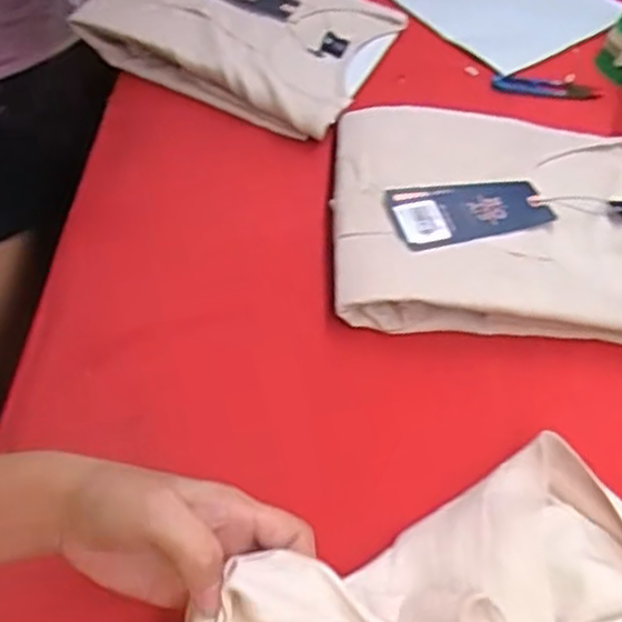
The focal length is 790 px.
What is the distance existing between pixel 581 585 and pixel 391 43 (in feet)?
1.726

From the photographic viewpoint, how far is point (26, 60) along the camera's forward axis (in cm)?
79.7

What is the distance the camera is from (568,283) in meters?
0.552

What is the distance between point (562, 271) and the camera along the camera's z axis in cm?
55.6

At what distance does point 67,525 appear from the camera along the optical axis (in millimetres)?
367

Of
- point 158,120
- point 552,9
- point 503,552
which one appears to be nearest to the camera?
point 503,552

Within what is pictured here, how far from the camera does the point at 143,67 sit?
0.687 metres

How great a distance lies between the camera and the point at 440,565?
0.420m

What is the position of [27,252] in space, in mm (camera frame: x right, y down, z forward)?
(-290, -60, 802)

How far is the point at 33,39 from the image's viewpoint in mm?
786

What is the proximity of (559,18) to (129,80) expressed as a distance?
0.469 metres

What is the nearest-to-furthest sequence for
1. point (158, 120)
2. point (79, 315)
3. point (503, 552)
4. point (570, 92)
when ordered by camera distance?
point (503, 552) < point (79, 315) < point (158, 120) < point (570, 92)

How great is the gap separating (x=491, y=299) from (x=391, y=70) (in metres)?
0.287

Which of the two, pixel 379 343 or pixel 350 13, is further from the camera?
pixel 350 13

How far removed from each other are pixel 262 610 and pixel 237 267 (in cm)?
27.2

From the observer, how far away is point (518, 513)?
0.424 m

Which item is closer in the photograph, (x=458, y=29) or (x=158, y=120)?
(x=158, y=120)

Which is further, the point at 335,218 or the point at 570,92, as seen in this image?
the point at 570,92

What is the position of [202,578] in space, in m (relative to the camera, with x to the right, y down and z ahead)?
(-0.047, 0.114, 0.346)

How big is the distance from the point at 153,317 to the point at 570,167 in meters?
0.349

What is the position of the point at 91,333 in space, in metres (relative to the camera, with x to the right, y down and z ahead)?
(-0.147, 0.015, 0.530)

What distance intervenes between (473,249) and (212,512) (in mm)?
279

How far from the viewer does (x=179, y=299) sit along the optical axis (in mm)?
545
